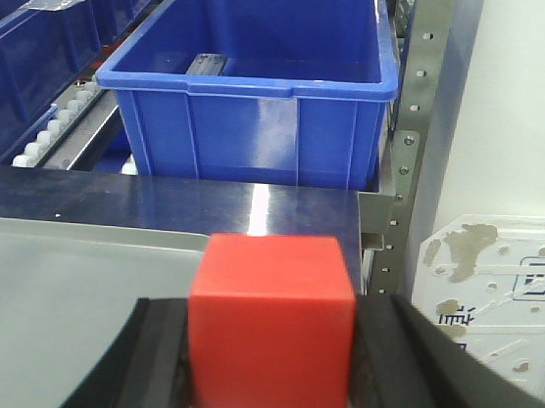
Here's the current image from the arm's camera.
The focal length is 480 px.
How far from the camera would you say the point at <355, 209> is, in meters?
0.570
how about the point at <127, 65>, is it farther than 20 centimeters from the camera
Yes
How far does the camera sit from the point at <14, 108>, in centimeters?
74.2
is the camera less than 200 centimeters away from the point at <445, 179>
Yes
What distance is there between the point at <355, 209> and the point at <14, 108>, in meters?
0.540
